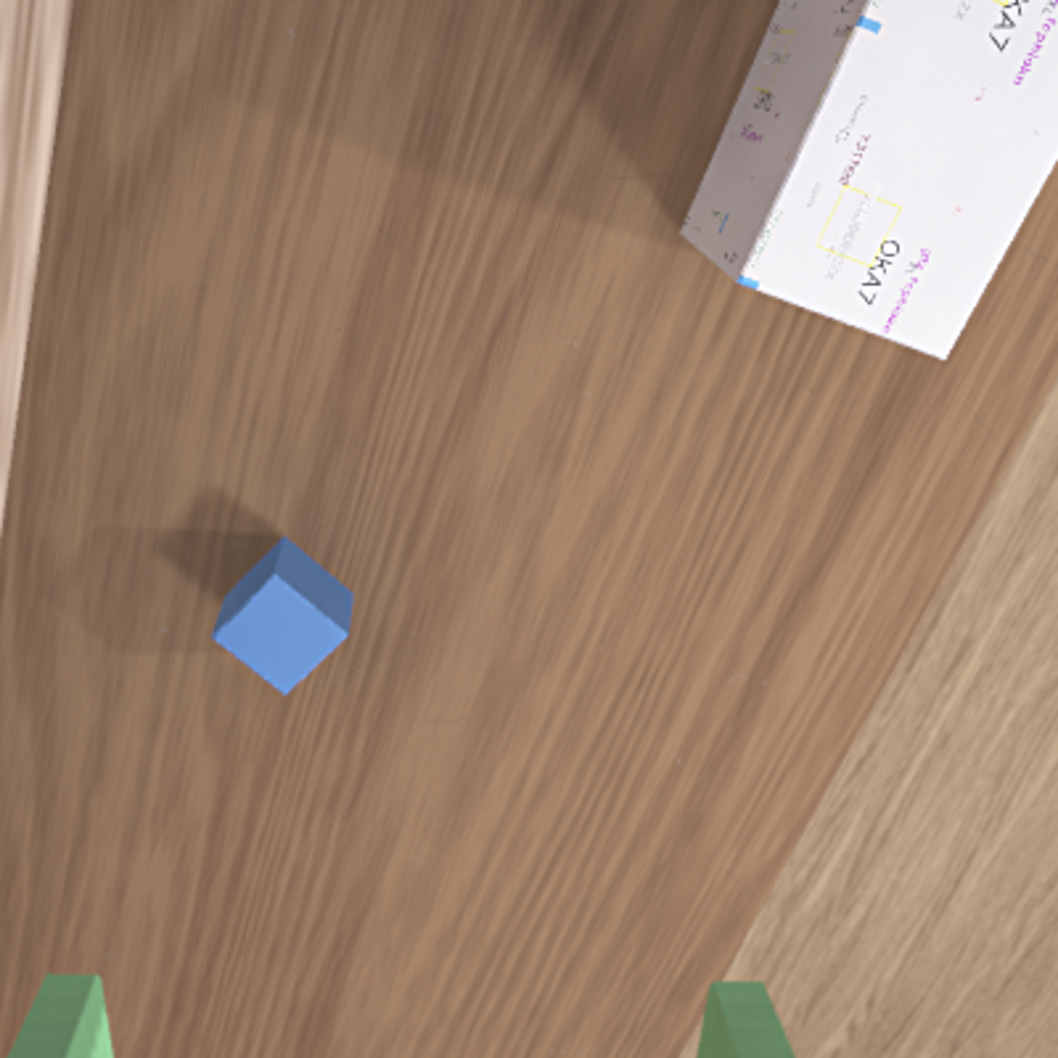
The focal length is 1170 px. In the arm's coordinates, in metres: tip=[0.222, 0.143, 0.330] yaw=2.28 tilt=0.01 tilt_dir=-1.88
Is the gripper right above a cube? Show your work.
Cube: pixel (284, 617)
Where the gripper would land: (420, 342)
Error right in the picture ≈ -0.046 m
Error up in the picture ≈ -0.087 m
Picture right, in the arm's axes = (cos(yaw), sin(yaw)) = (cos(2.28), sin(2.28)) = (-0.651, 0.759)
Picture up, in the arm's axes = (-sin(yaw), cos(yaw)) = (-0.759, -0.651)
Move = error right * picture right + error up * picture up = -0.046 * (-0.651, 0.759) + (-0.087) * (-0.759, -0.651) = (0.096, 0.022) m
Goal = tip + move = (0.222, 0.143) + (0.096, 0.022) = (0.318, 0.165) m
Distance to move = sqrt(0.096^2 + 0.022^2) = 0.098 m
Lined up (within 0.02 m)? 0.098 >= 0.02, so no
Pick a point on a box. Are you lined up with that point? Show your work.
Box: pixel (897, 152)
Where the gripper would land: (420, 342)
Error right in the picture ≈ 0.118 m
Error up in the picture ≈ 0.069 m
Picture right, in the arm's axes = (cos(yaw), sin(yaw)) = (cos(2.28), sin(2.28)) = (-0.651, 0.759)
Picture up, in the arm's axes = (-sin(yaw), cos(yaw)) = (-0.759, -0.651)
Move = error right * picture right + error up * picture up = 0.118 * (-0.651, 0.759) + 0.069 * (-0.759, -0.651) = (-0.129, 0.045) m
Goal = tip + move = (0.222, 0.143) + (-0.129, 0.045) = (0.093, 0.188) m
Distance to move = sqrt((-0.129)^2 + 0.045^2) = 0.137 m
Lined up (within 0.02 m)? 0.137 >= 0.02, so no
